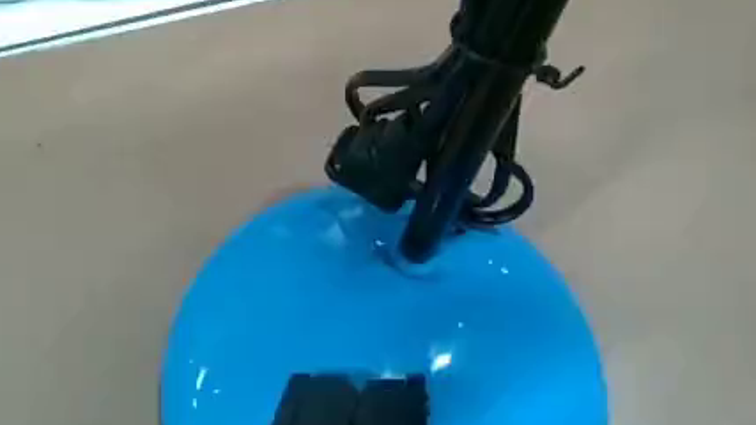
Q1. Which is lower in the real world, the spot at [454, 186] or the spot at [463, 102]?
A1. The spot at [454, 186]

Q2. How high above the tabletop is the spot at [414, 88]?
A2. Approximately 8.4 centimetres

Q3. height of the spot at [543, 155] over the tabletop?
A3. Approximately 0.0 centimetres

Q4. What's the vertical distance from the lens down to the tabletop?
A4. Approximately 21.4 centimetres

